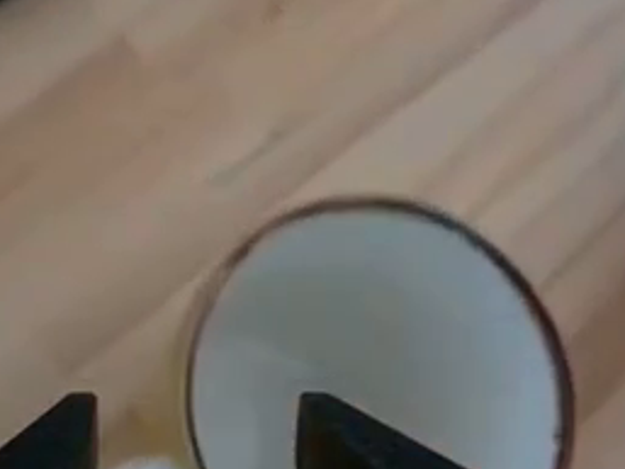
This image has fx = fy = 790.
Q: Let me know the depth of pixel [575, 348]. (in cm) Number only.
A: 34.8
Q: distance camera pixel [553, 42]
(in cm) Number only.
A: 39.5
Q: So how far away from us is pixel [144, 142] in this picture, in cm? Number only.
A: 30.3
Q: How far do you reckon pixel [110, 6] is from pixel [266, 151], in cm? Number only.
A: 8.6
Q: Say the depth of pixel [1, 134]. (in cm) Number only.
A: 28.1
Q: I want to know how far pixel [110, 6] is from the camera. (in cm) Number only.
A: 31.5
